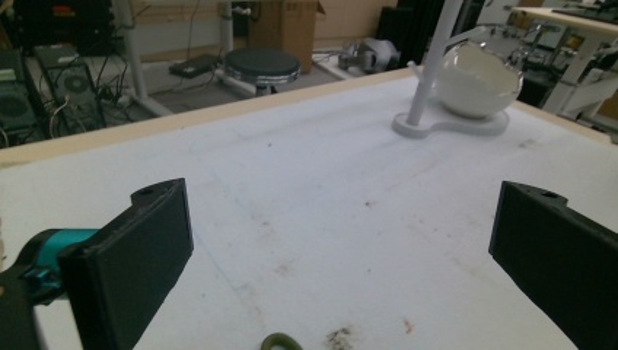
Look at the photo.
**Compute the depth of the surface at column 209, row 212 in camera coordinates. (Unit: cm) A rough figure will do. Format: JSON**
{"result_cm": 31}

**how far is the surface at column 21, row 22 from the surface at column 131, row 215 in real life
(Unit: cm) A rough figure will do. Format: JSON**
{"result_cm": 275}

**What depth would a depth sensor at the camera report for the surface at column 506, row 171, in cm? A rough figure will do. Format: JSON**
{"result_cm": 44}

